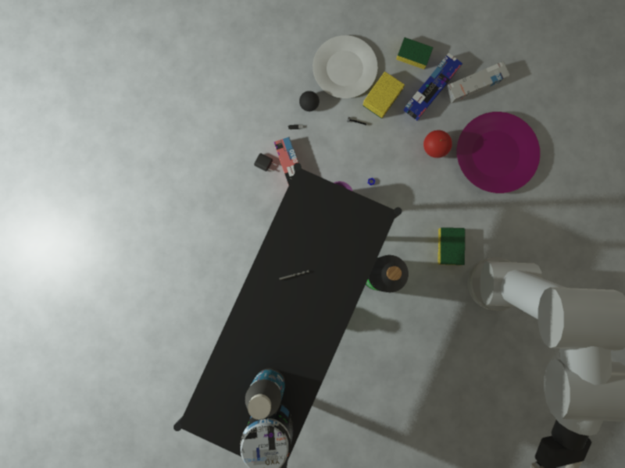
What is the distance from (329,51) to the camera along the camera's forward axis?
1.50 metres

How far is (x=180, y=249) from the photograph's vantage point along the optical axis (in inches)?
57.79

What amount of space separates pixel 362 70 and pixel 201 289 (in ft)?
2.50

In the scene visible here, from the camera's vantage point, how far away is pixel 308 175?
894mm

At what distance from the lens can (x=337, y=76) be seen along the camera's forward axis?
1.50 m

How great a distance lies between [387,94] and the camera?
1461mm

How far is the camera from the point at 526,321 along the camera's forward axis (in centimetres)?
144.5

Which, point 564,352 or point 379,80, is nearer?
point 564,352

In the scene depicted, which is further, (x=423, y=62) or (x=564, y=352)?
(x=423, y=62)

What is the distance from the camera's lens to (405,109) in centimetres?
147.8

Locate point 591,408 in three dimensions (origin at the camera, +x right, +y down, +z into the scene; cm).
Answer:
(49.6, 31.1, 94.5)

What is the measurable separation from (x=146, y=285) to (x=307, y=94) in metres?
0.68

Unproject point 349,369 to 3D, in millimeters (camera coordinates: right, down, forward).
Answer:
(101, 367, 1437)

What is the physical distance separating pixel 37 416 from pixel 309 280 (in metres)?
1.01

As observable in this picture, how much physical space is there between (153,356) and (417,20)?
1.20 meters

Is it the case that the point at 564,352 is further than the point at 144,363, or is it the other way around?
the point at 144,363

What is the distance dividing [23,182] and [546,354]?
1.52 meters

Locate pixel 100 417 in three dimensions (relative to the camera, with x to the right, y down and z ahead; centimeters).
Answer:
(-57.2, 49.6, 143.0)

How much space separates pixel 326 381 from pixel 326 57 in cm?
90.5

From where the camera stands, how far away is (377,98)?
1460 mm

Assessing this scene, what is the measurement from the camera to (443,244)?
56.36 inches
